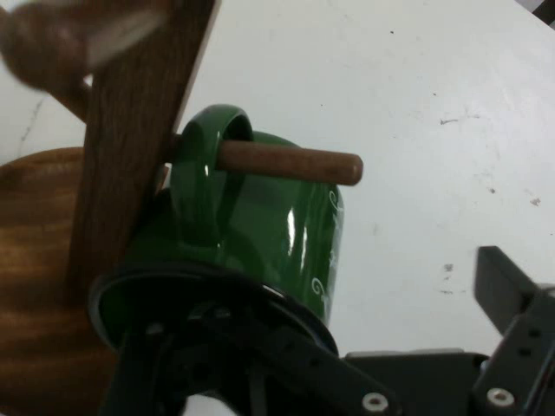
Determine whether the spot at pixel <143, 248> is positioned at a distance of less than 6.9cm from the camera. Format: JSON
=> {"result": false}
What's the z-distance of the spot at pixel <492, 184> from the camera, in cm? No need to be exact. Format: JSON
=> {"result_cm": 43}
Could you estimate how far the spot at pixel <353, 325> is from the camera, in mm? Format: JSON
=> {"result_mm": 319}
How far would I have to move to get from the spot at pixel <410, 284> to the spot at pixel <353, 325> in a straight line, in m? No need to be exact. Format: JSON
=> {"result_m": 0.06}
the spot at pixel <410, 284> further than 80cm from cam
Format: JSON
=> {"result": false}
